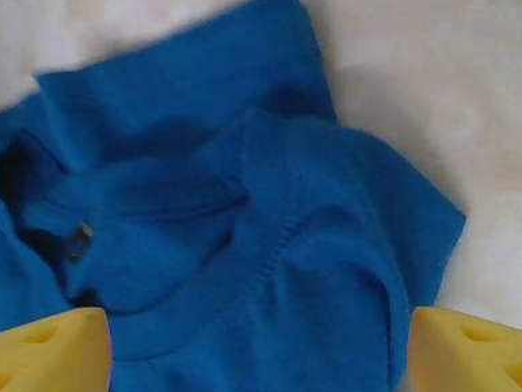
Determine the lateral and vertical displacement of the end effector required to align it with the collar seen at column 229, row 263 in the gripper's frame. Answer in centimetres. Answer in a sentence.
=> To center the collar seen at column 229, row 263 on the tool axis, the gripper moves 0.9 cm to the left and 3.8 cm down.
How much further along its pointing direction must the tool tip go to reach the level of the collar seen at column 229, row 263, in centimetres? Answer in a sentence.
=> Measured along the approach axis, the fingertips are short of the collar seen at column 229, row 263 by 6.5 cm.
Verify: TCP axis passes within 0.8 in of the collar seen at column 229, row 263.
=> no
